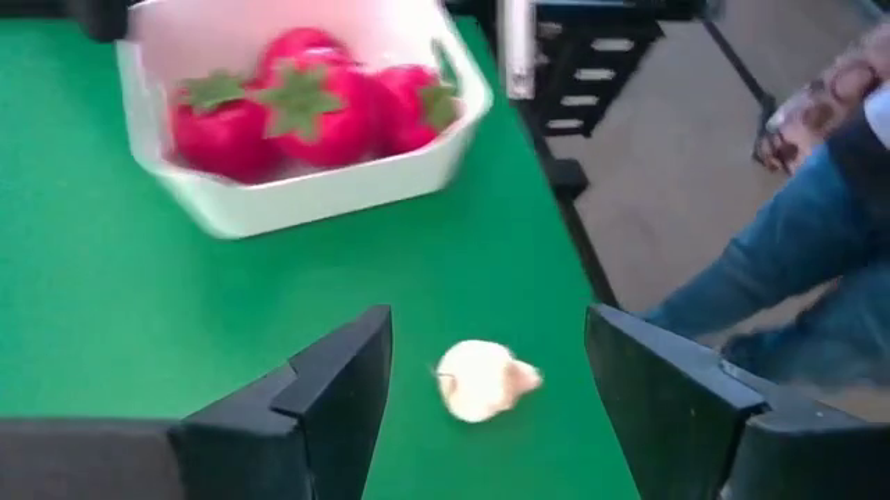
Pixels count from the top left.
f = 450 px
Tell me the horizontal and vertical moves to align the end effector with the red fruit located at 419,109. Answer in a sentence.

Depth aside, aligning with the red fruit located at 419,109 needs a move of 2.9 cm left and 4.5 cm up.

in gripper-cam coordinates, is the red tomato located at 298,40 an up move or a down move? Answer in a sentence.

Judging by the wrist camera, the tool tip reaches alignment with the red tomato located at 298,40 by moving up.

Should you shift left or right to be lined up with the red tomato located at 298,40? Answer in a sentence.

In the photo, the red tomato located at 298,40 is found to the left of the gripper.

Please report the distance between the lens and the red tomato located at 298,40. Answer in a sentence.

The z-distance from the camera to the red tomato located at 298,40 is 30.5 cm.

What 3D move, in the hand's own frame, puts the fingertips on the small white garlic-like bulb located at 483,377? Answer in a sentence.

The fingertips will meet the small white garlic-like bulb located at 483,377 after a gripper-frame move of 0.8 cm right, 9.0 cm down and 11.1 cm forward.

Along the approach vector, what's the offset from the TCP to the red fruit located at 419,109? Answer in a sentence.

The red fruit located at 419,109 lies ahead of the gripper tips, along the gripper axis, by 20.0 cm.

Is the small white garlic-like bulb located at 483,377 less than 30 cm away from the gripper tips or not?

Yes

